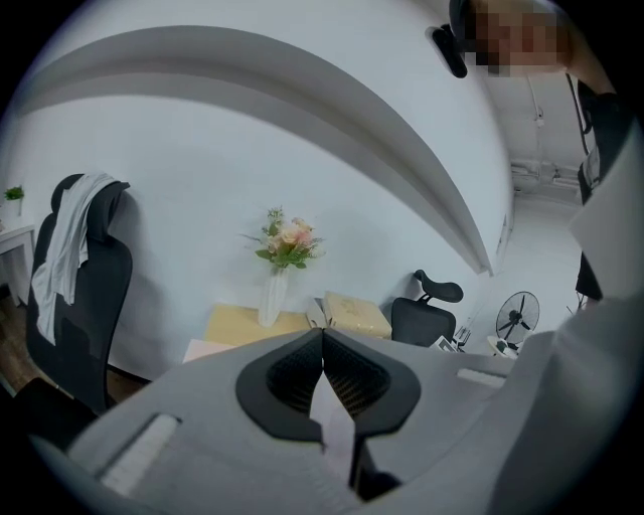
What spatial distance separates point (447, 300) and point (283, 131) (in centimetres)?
116.0

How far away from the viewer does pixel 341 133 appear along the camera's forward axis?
447 millimetres

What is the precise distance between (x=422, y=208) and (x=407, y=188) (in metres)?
0.170

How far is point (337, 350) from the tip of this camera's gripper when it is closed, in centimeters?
2.4

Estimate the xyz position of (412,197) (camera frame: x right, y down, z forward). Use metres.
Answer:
(0.436, -0.287, 0.659)

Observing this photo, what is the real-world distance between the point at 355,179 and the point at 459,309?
7.615 ft

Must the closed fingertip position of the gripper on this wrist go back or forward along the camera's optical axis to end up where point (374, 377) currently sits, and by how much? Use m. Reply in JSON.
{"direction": "back", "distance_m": 0.050}

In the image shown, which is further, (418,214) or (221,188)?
(418,214)

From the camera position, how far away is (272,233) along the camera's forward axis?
392 mm

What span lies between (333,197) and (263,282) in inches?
15.28

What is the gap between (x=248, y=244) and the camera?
0.456 metres

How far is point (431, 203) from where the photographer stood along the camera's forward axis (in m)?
0.733

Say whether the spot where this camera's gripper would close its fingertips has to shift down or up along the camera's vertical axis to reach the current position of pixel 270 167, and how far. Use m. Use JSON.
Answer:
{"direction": "up", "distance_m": 0.322}

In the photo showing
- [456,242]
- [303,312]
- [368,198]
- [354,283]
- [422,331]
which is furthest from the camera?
[456,242]

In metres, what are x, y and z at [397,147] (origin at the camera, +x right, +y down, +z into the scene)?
(0.298, -0.434, 0.494)

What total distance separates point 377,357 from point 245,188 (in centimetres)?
49.5

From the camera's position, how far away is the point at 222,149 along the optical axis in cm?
34.1

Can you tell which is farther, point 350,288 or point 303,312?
point 350,288

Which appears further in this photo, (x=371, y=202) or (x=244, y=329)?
(x=371, y=202)

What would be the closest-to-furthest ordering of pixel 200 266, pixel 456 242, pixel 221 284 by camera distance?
pixel 200 266, pixel 221 284, pixel 456 242

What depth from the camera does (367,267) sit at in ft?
2.213

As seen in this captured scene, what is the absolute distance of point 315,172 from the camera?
1.519 ft

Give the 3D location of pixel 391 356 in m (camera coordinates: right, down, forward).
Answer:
(0.035, 0.052, 0.066)

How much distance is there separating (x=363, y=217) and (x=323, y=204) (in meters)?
0.180

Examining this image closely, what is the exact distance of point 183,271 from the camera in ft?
1.292

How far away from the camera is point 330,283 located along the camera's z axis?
0.622 metres

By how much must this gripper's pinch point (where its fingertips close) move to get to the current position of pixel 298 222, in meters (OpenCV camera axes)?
(-0.083, -0.153, 0.337)
